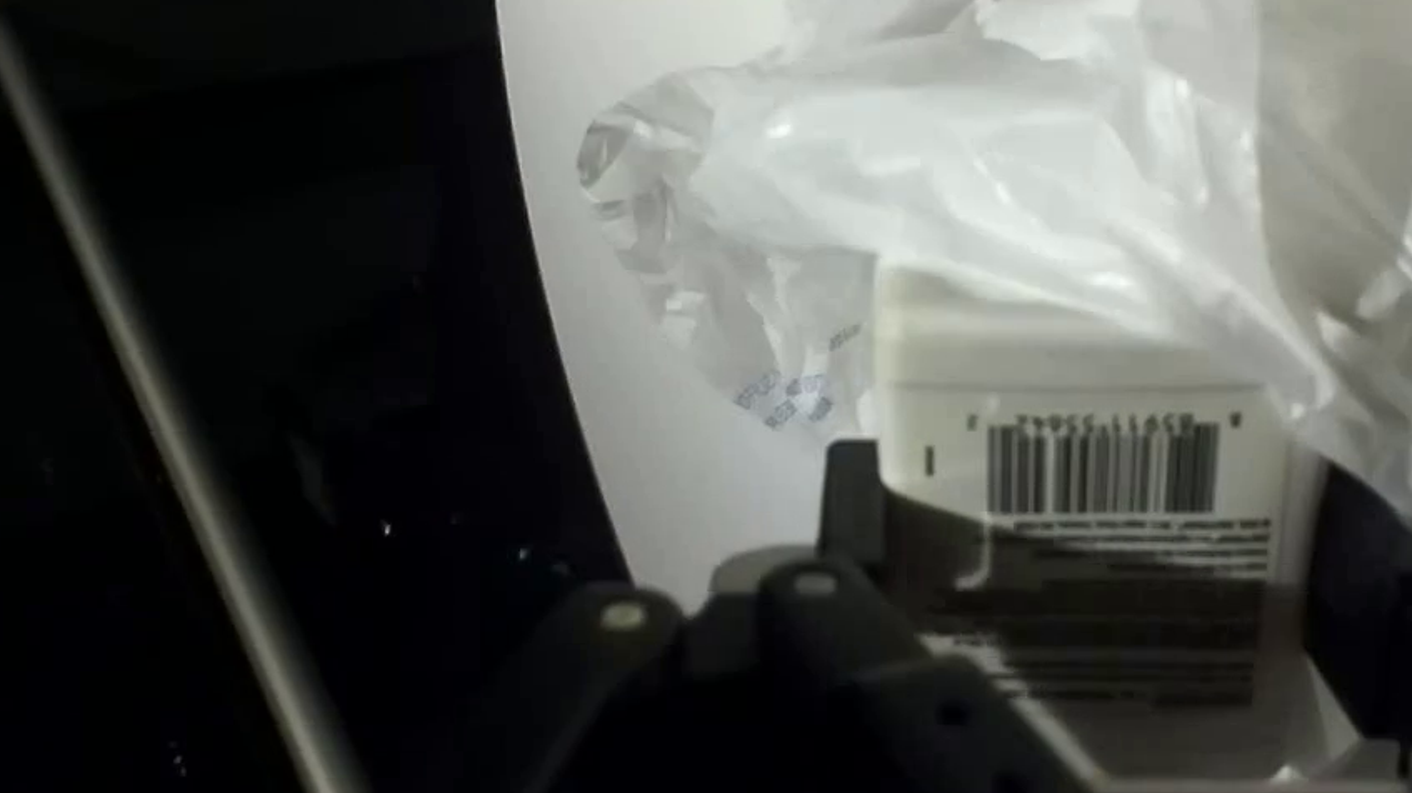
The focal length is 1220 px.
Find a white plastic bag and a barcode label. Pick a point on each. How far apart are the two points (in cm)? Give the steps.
White plastic bag: at (1146, 177), depth ~ 13.6 cm
Barcode label: at (1072, 465), depth ~ 14.4 cm
Offset in the image plane ~ 3.4 cm
Depth offset = 14.4 - 13.6 = 0.8 cm
Total distance = sqrt(offset in the image plane**2 + depth offset**2) = sqrt(3.4**2 + 0.8**2) = 3.5 cm
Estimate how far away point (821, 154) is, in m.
0.154
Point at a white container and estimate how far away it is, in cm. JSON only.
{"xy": [1101, 552], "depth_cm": 14.7}
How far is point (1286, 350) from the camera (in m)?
0.134
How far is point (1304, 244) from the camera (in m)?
0.138
